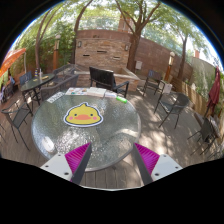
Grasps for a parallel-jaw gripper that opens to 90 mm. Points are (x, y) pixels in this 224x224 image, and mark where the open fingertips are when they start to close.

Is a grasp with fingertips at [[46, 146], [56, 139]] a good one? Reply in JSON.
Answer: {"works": false, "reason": "finger_hits_object"}

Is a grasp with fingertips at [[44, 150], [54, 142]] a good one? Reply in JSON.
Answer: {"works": true}

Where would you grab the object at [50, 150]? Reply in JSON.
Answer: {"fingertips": [[43, 149], [53, 140]]}

